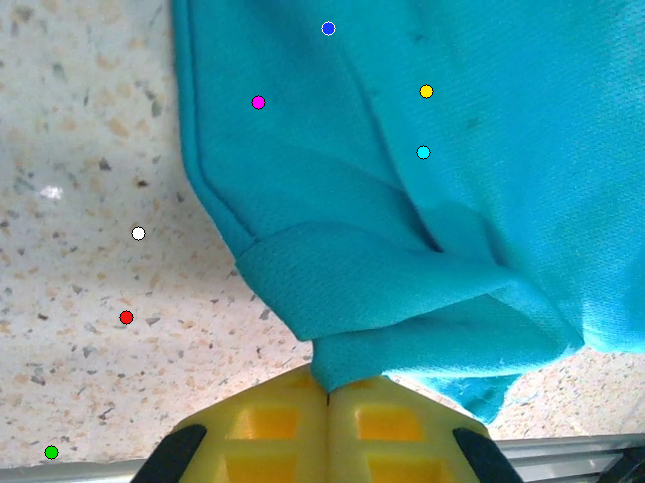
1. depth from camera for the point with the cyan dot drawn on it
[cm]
10.6
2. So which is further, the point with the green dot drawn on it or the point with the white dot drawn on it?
point with the green dot drawn on it
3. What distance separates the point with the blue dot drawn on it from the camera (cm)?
8.3
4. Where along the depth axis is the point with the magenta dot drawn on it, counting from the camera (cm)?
8.8
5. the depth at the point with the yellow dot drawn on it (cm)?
10.0
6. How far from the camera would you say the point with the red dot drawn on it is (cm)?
10.5
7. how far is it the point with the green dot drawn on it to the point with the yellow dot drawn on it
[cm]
15.2
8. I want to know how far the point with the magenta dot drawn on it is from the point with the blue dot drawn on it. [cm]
2.1
